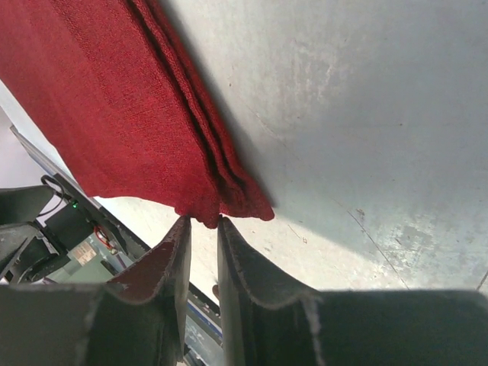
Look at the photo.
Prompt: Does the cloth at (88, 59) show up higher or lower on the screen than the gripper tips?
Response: higher

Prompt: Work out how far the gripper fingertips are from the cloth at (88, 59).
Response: about 96 millimetres

